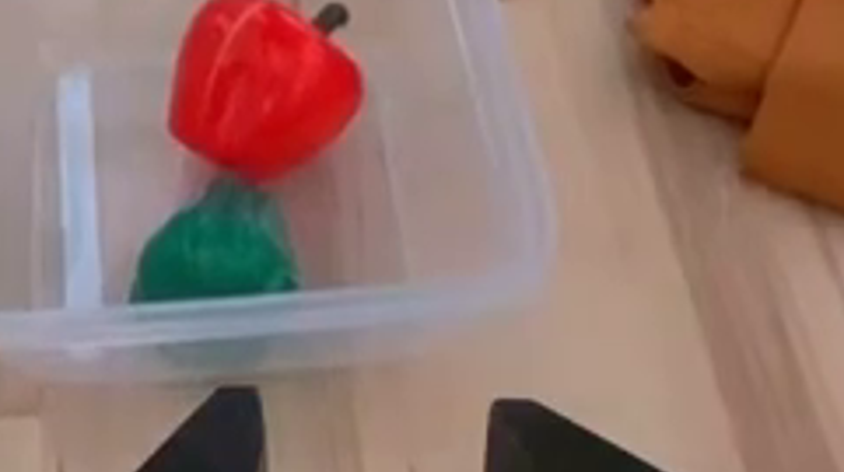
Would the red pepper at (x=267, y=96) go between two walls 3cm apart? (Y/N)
N
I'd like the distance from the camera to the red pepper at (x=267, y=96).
about 13.7in
